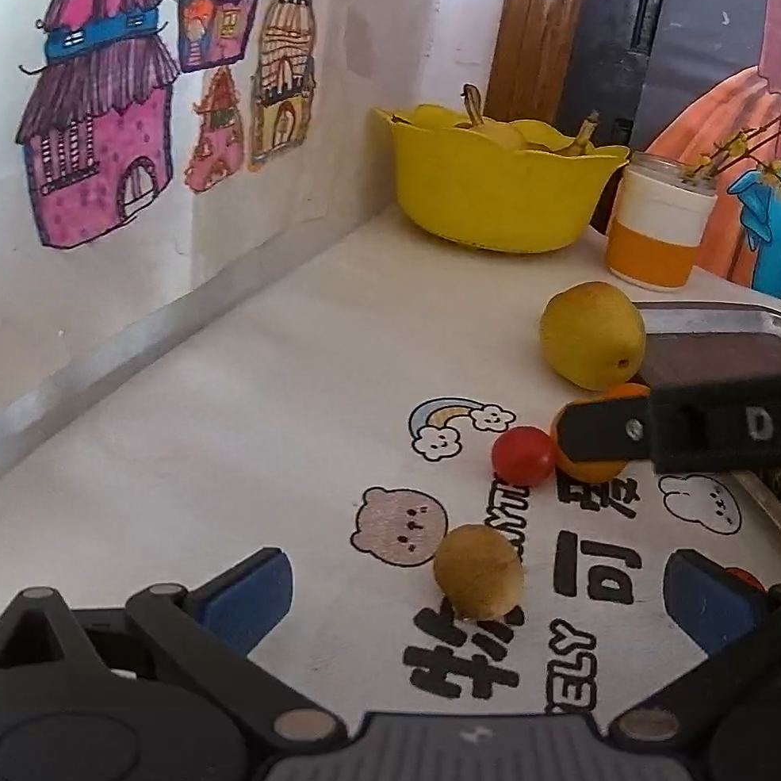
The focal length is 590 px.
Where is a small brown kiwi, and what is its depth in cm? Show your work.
Position in the image: (479, 572)
Edge pixels: (454, 530), (505, 614)
Span in the image = sqrt((505 - 454)^2 + (614 - 530)^2) = 98 px
Physical span ≈ 2.8 cm
Depth = focal length * physical span / span in the image = 590 * 2.8 / 98 = 16.9 cm
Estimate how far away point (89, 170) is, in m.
0.16
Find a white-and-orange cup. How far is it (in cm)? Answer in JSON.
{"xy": [660, 214], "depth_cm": 43.5}
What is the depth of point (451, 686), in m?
0.15
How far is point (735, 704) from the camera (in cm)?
6.2
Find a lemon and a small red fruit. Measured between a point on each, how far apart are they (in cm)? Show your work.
Lemon: at (589, 329), depth ≈ 27.7 cm
Small red fruit: at (522, 457), depth ≈ 22.0 cm
Gap across the image ≈ 6.8 cm
Depth gap = 27.7 - 22.0 = 5.7 cm
Total distance = sqrt(gap across the image^2 + depth gap^2) = sqrt(6.8^2 + 5.7^2) = 8.9 cm
